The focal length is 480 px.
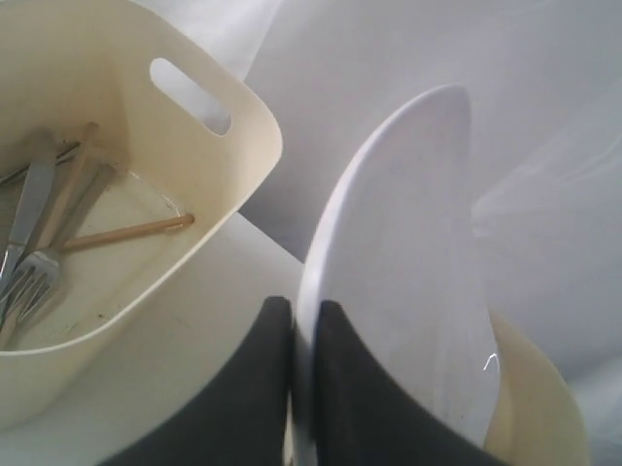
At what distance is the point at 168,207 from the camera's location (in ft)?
1.443

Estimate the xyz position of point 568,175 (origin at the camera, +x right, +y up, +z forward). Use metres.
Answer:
(0.202, 0.028, 0.377)

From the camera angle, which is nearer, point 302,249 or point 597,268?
point 597,268

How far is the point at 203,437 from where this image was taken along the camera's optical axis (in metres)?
0.062

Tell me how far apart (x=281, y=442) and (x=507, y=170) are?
37.3cm

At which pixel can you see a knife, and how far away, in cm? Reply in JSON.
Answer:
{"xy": [28, 208], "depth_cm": 37.5}

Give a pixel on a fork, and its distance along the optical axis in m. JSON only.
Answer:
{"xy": [34, 277], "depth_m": 0.347}

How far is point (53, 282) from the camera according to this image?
0.353 metres

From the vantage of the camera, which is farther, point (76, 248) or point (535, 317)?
point (535, 317)

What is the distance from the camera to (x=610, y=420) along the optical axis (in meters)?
0.462

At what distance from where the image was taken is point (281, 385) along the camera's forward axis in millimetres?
78

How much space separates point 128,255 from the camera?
39.4 cm

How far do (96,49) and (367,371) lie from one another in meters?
0.355

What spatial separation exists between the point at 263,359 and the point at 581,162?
36.4cm

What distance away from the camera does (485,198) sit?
411mm

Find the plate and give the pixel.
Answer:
(408, 252)

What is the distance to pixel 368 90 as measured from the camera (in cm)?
40.1

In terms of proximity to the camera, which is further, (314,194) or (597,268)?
(314,194)

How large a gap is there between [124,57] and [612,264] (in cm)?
42.2

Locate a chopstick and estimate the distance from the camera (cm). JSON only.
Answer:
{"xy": [127, 230], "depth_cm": 40.5}

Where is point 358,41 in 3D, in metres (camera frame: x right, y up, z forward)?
(0.039, 0.136, 0.384)
